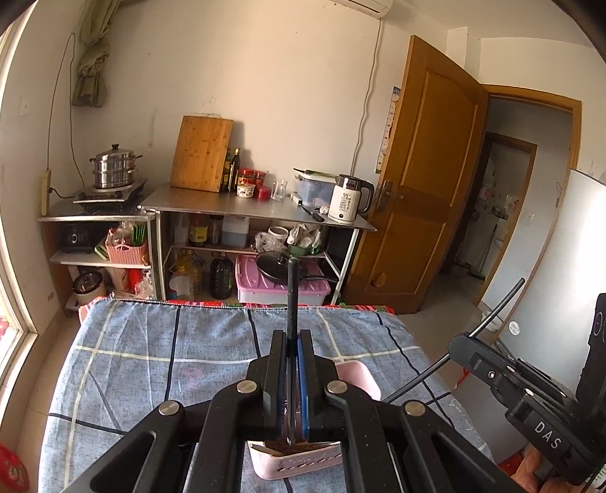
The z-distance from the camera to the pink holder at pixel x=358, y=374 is 0.29 metres.
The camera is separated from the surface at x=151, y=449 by 0.04 metres.
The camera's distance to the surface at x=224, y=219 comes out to 1.44 metres.
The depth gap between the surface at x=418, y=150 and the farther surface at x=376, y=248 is 0.23 metres.
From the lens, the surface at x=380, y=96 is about 1.47 metres away.
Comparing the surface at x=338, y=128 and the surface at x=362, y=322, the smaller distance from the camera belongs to the surface at x=362, y=322.
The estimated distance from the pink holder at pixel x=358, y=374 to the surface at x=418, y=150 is 1.41 metres.
